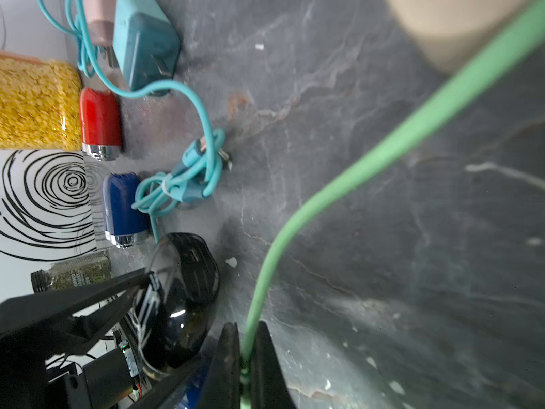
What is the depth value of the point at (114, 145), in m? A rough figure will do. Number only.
0.23
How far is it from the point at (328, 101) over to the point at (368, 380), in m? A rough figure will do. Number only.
0.10
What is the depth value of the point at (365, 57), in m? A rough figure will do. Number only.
0.07
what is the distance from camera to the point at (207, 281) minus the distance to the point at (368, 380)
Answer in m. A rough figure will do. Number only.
0.02
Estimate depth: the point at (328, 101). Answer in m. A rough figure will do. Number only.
0.08
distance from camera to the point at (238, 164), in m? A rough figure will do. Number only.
0.12
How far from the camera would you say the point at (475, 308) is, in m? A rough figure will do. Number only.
0.07
